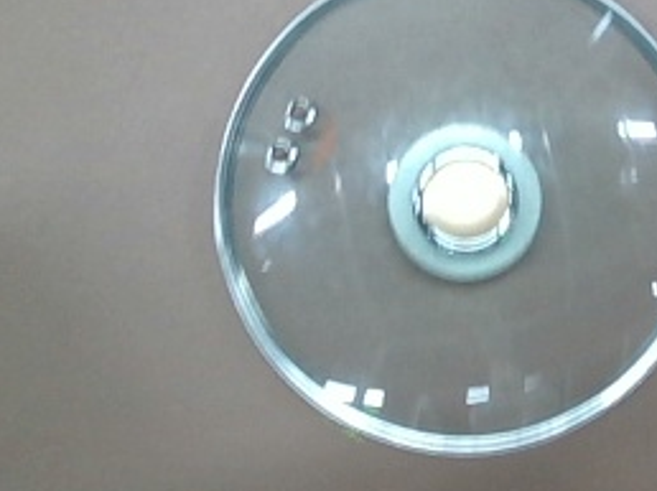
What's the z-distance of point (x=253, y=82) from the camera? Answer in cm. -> 48.5 centimetres
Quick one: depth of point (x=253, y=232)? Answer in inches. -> 19.2 inches
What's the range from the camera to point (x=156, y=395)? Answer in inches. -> 19.4 inches
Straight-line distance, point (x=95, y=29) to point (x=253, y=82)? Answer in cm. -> 8.1 centimetres
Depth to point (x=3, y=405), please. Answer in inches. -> 19.8 inches
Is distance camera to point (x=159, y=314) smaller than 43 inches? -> yes
